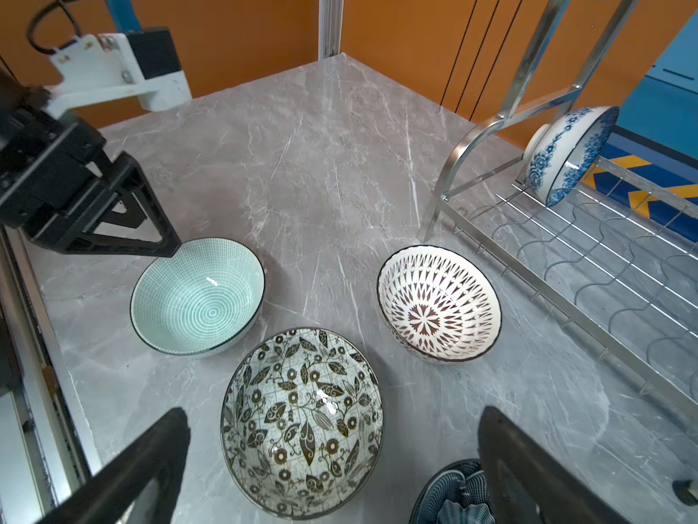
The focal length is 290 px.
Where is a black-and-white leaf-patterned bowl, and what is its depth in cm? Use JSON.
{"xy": [303, 405], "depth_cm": 26.2}
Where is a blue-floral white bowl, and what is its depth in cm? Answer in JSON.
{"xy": [567, 148], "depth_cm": 32.9}
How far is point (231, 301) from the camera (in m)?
0.31
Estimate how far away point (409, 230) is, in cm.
40.8
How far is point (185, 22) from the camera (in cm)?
53.5
